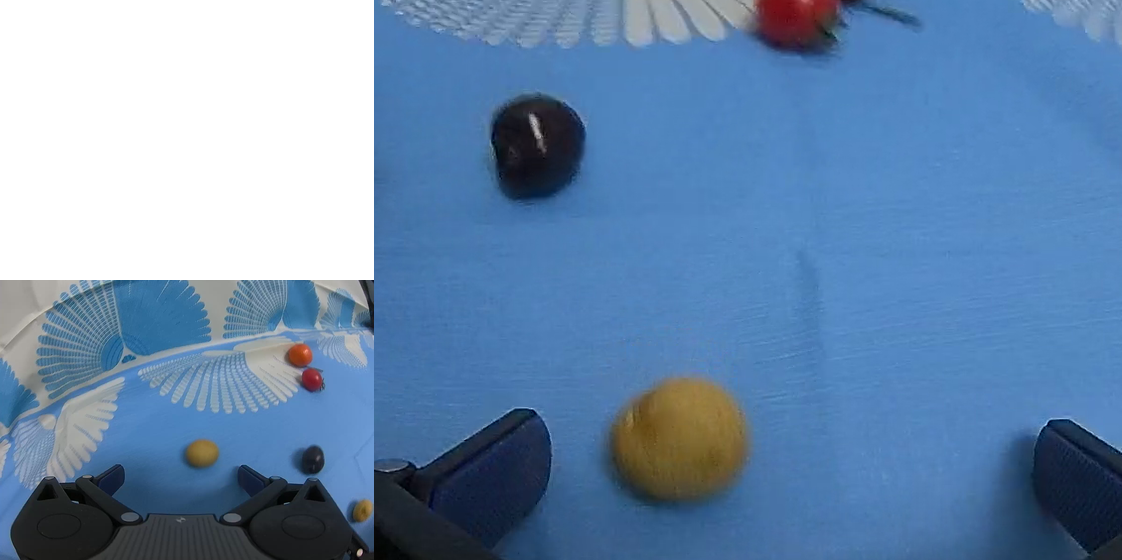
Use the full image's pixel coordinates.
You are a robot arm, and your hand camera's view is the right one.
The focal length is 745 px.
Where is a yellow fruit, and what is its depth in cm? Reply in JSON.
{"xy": [680, 440], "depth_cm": 13.2}
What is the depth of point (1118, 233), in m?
0.206
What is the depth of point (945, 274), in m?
0.189
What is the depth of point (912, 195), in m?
0.212
